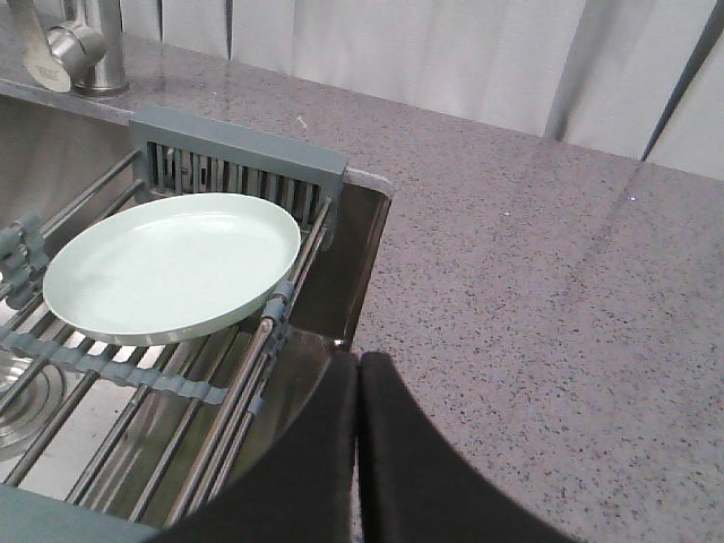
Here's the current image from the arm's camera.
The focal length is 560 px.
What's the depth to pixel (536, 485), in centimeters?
28.0 centimeters
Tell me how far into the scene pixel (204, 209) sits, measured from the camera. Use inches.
19.4 inches
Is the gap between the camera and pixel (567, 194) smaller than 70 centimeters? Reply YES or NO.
YES
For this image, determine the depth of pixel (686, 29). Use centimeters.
54.2 centimeters
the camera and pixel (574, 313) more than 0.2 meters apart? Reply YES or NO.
YES
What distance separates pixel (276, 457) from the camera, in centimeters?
7.7 centimeters
